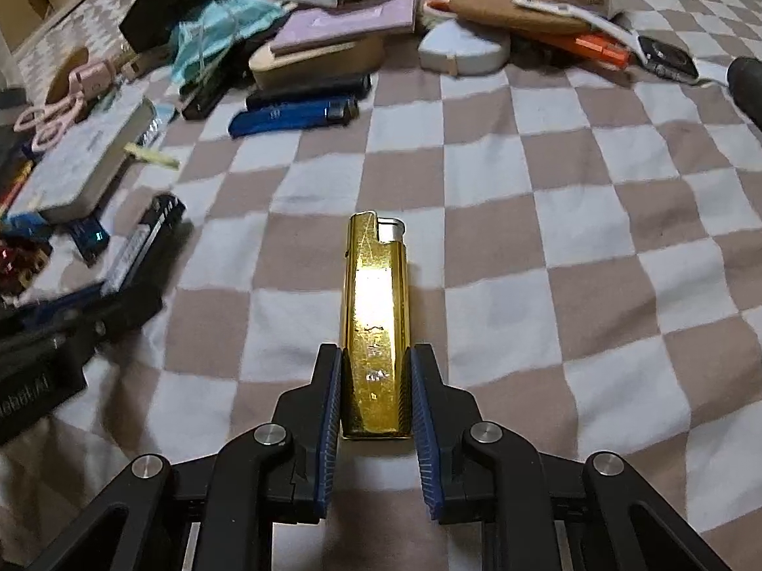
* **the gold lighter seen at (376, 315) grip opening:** 20 millimeters.
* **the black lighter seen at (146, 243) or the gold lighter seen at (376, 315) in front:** The gold lighter.
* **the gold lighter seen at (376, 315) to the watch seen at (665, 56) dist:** 247 millimeters.
